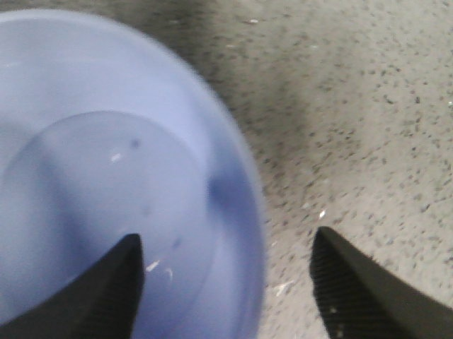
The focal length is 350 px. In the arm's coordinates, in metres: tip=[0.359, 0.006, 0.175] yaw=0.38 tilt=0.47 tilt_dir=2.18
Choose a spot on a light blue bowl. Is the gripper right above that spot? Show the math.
Light blue bowl: at (120, 145)
Where the gripper would land: (234, 251)
Gap right in the image ≈ -0.056 m
Gap up in the image ≈ 0.046 m
Image right, in the arm's axes = (cos(yaw), sin(yaw)) = (cos(0.38), sin(0.38)) = (0.929, 0.371)
Image up, in the arm's axes = (-sin(yaw), cos(yaw)) = (-0.371, 0.929)
Move = gap right × image right + gap up × image up = -0.056 × (0.929, 0.371) + 0.046 × (-0.371, 0.929) = (-0.069, 0.022) m
Target = tip + move = (0.359, 0.006) + (-0.069, 0.022) = (0.290, 0.028) m
Length of the move = √((-0.069)² + 0.022²) = 0.072 m
Lined up (within 0.02 m)? 0.072 ≥ 0.02, so no
